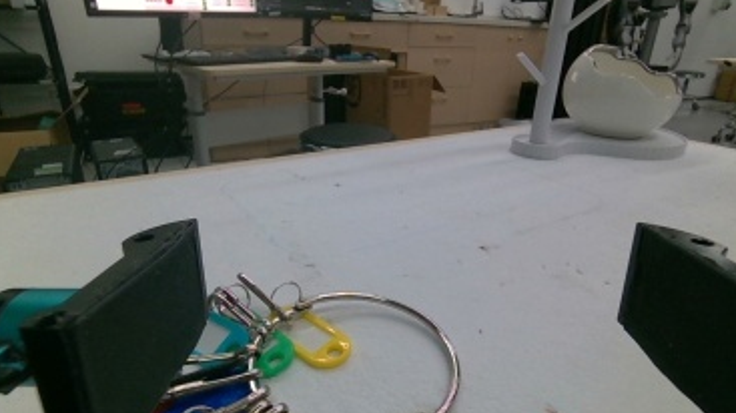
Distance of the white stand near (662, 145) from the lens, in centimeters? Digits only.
51.5
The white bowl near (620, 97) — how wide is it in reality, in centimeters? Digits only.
12.5
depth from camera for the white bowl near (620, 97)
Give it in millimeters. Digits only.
510
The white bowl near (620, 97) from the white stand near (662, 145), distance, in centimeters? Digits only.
7.8
